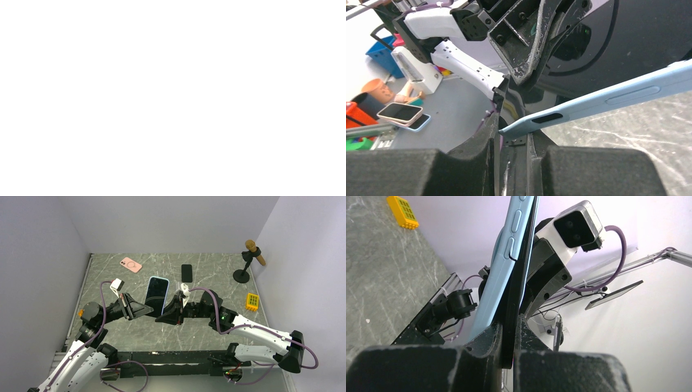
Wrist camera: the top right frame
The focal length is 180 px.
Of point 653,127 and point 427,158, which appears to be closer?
point 427,158

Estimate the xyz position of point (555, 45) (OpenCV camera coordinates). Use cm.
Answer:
(2.8, -4.4, 15.0)

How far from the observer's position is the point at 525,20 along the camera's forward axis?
16.9cm

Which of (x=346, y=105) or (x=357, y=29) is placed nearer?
(x=346, y=105)

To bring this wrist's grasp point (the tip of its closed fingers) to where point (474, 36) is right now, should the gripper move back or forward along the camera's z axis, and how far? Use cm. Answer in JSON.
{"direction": "forward", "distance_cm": 14.9}

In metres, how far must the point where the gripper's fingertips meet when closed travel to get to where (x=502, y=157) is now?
0.36

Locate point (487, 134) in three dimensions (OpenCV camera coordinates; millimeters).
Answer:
(-20, 21, 101)

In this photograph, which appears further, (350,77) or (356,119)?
(350,77)

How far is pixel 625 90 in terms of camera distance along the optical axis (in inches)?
2.84

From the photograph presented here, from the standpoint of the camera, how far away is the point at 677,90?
70 mm

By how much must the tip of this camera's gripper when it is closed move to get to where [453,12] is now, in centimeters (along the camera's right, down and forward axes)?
(-10.7, -15.6, 13.6)

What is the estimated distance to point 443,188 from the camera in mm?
41

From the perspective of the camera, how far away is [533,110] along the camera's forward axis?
0.361 feet

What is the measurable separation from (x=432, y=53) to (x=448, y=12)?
173 mm

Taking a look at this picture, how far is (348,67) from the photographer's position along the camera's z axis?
6.616 feet

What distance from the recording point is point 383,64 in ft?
7.57

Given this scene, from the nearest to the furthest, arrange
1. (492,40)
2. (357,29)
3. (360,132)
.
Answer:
(492,40) → (360,132) → (357,29)

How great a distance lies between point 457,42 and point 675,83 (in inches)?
28.89

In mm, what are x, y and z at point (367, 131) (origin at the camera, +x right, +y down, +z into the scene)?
(-584, 129, 660)

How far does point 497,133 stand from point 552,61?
7.0 cm

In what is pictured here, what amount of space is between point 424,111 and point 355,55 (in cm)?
222.0

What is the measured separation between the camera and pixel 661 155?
15.36 inches

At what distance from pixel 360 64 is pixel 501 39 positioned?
2794mm

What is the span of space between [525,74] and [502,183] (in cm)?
38.2

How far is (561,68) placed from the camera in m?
0.12

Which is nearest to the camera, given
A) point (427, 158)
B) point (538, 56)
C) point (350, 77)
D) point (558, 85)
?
point (427, 158)

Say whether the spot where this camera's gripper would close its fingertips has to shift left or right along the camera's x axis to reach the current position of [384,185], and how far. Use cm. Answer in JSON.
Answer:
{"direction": "left", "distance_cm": 1.8}
